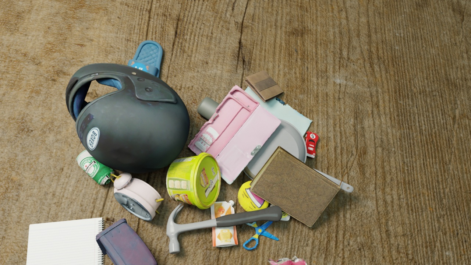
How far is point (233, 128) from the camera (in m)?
0.94
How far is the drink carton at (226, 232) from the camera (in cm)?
92.9
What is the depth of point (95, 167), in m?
0.88
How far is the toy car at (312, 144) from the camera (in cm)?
106.3
